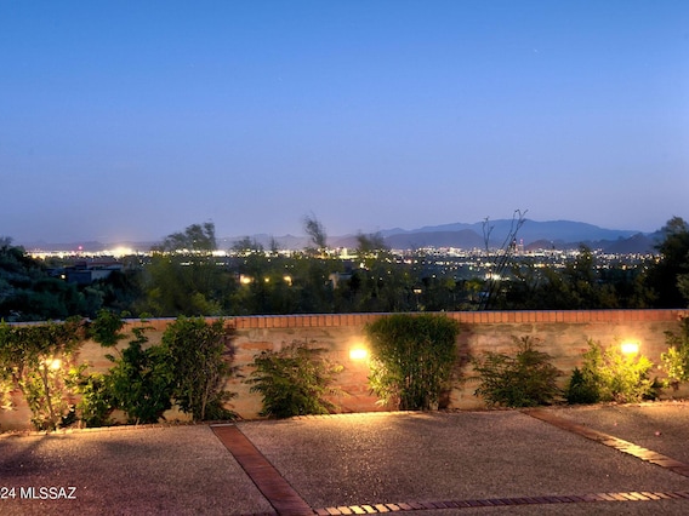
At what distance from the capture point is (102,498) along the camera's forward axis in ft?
21.6

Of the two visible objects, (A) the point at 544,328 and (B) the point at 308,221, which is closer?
(A) the point at 544,328

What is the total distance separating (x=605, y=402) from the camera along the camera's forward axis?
35.2 ft

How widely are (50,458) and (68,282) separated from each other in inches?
1509

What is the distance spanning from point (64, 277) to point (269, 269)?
28675 millimetres

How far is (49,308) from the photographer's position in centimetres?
3171

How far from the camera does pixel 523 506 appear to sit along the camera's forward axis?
6.36m

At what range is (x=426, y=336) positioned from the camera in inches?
407

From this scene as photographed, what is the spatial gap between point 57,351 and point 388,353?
3687 mm

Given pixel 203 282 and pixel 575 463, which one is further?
pixel 203 282

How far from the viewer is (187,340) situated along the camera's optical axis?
9774 millimetres

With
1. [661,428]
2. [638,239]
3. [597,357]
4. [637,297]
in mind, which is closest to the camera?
[661,428]

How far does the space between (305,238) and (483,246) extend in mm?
6384

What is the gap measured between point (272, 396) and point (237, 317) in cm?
103

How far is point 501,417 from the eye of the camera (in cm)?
986

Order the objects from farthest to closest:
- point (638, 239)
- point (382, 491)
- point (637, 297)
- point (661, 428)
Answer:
point (638, 239) > point (637, 297) > point (661, 428) > point (382, 491)

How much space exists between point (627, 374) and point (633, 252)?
14588 millimetres

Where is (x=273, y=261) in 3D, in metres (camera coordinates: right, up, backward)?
(-2.01, -0.09, -25.16)

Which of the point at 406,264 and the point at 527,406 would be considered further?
the point at 406,264

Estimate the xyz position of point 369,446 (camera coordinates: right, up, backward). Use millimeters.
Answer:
(233, -1767, -8302)

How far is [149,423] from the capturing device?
968cm

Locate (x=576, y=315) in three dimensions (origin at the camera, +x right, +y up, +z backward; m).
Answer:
(2.92, -0.73, -11.11)

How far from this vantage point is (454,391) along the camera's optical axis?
10.8 metres
